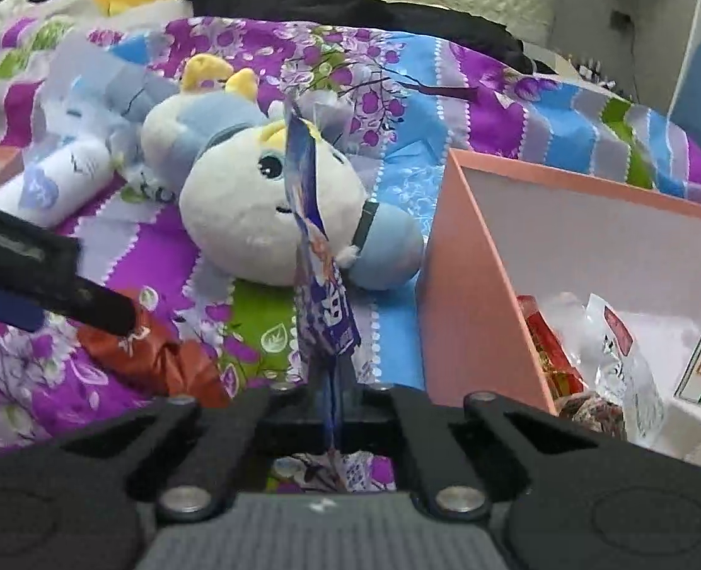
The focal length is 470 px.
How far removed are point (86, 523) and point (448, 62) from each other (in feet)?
2.112

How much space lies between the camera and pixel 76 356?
25.2cm

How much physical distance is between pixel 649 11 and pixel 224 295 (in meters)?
2.111

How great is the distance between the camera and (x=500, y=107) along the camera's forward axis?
56.3 centimetres

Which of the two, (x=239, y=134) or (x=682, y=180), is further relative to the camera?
(x=682, y=180)

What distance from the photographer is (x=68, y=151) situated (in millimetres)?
361

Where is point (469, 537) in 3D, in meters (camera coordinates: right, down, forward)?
(0.015, 0.031, 0.051)

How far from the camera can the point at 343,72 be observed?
0.528 meters

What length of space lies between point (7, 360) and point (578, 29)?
217.4 centimetres

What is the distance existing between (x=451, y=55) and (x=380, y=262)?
16.30 inches

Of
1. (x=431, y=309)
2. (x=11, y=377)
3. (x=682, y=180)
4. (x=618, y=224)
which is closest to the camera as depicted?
(x=11, y=377)

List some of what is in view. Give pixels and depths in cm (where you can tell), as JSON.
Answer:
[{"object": "open pink box", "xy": [481, 291], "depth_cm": 20.6}, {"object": "blue snack packet", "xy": [318, 241]}]

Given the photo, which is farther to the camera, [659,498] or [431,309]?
[431,309]

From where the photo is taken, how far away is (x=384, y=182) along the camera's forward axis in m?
0.461

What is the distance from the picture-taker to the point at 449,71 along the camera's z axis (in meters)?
0.571

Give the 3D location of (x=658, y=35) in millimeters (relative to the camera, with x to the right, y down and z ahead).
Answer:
(1300, -995, 1418)

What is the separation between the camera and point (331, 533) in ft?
0.171

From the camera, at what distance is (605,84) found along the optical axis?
5.489 feet
